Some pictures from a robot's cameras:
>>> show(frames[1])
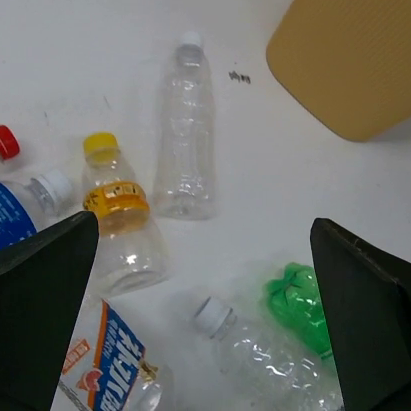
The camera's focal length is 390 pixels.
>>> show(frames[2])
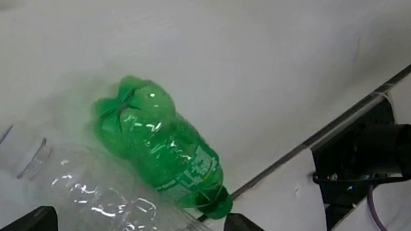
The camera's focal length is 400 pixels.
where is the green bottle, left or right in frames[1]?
Right
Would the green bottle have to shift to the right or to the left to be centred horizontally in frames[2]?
Right
